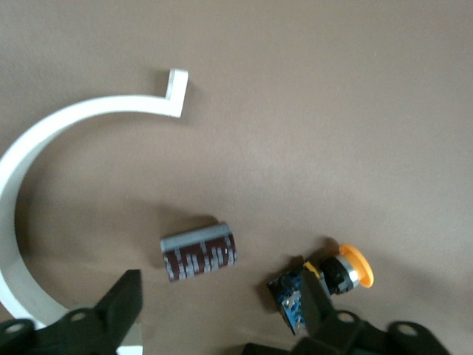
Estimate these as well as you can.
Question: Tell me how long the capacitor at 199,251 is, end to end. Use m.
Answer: Estimated 0.046 m.

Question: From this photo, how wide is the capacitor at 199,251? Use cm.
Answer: Maybe 2.9 cm.

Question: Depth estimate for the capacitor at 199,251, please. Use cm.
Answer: It's 18.6 cm away.

